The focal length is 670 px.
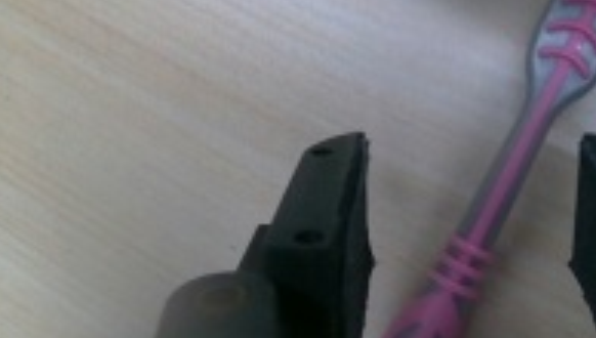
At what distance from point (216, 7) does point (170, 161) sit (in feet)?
0.105

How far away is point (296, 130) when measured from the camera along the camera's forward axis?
131mm

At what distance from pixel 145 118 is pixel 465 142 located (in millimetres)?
64

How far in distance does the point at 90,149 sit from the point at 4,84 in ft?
0.079

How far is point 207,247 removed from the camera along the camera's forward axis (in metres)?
0.138

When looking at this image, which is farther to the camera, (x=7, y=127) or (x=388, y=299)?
(x=7, y=127)

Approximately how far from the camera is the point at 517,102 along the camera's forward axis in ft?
0.386

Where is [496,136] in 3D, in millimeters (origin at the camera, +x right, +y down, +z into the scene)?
(37, -6, 119)

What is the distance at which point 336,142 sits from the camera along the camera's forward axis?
0.094 metres

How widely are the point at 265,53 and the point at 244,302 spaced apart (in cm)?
7.2

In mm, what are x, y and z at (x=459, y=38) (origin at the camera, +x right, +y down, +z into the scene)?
(30, -24, 121)

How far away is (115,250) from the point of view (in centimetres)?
14.4

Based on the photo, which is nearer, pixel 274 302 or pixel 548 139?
pixel 274 302

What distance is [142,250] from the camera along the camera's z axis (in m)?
0.142

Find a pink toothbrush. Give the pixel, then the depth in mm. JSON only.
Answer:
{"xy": [533, 149], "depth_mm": 101}

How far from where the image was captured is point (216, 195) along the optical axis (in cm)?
13.7

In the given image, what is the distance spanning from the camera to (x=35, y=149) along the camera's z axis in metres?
0.149

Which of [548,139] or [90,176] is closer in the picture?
[548,139]
